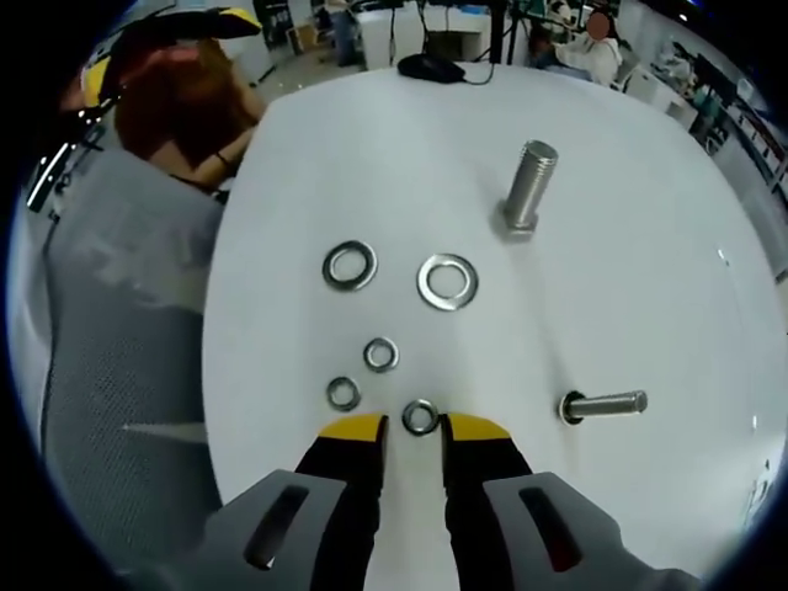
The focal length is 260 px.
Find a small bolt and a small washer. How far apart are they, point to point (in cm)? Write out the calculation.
Small bolt: at (603, 403), depth ≈ 8.3 cm
Small washer: at (420, 416), depth ≈ 12.5 cm
Offset across the image ≈ 8.0 cm
Depth offset = 12.5 − 8.3 = 4.2 cm
Straight-line distance = √(offset across the image² + depth offset²) = √(8.0² + 4.2²) = 9.0 cm
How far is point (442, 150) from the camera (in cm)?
20.2
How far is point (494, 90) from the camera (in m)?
0.260
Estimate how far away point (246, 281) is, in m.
0.168
